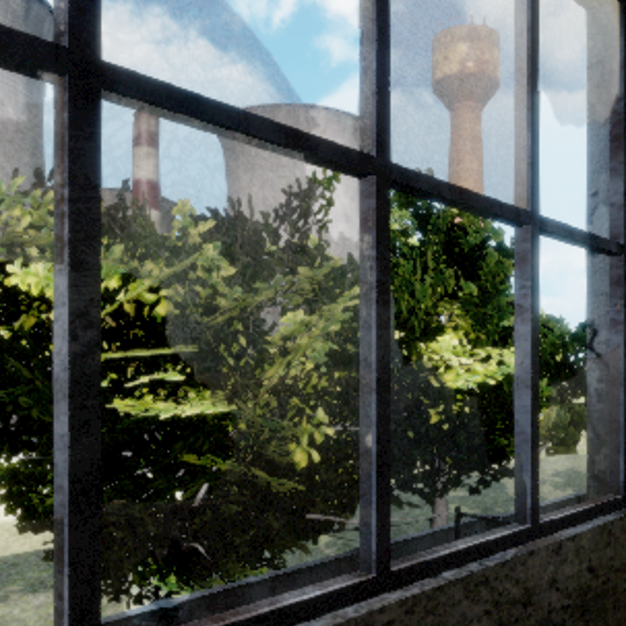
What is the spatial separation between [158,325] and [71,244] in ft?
23.3

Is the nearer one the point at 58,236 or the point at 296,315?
the point at 58,236

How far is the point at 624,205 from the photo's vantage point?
3.31 m

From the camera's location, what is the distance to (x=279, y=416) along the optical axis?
8133mm

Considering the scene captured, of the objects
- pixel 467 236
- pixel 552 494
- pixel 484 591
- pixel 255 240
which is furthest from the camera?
pixel 552 494

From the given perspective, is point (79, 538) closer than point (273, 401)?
Yes

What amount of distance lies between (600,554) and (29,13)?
8063 centimetres

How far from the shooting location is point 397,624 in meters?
1.89

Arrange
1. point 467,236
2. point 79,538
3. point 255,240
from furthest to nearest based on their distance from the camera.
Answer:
point 467,236, point 255,240, point 79,538

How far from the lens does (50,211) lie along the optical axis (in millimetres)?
8873

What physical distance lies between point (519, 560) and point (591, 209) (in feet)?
6.58

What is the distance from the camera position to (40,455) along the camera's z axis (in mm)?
8161

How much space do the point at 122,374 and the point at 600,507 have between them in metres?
5.99

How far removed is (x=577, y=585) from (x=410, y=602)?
1132mm

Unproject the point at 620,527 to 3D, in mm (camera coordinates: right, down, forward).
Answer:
(1476, 1031, 2956)

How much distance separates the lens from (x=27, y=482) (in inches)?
373

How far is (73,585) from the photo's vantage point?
1.36m

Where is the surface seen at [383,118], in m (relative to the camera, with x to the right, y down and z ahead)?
(0.23, -0.59, 2.10)

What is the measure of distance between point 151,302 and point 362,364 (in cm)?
639

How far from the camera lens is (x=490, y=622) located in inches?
86.8

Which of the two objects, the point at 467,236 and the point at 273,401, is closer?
the point at 273,401

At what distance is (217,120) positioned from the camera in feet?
5.55

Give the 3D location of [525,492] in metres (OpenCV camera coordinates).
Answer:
(0.88, 0.74, 2.58)
